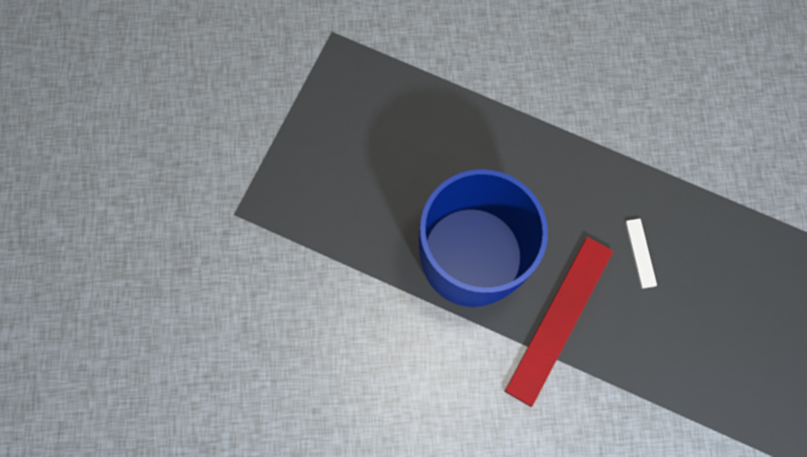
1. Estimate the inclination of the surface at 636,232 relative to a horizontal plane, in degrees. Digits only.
0
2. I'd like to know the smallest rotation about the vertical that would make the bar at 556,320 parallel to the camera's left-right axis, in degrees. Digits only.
60
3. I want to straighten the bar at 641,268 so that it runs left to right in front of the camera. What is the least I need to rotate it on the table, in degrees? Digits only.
81
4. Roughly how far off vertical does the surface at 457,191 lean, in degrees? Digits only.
2
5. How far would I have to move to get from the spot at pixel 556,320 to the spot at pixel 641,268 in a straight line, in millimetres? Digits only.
99
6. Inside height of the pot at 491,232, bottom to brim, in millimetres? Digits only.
88
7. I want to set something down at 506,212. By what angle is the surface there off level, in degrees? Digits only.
85
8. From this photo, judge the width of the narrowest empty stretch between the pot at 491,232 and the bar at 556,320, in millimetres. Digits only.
37
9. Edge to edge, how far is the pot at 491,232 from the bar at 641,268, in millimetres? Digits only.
104
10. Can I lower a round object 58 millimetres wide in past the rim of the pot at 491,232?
Yes.
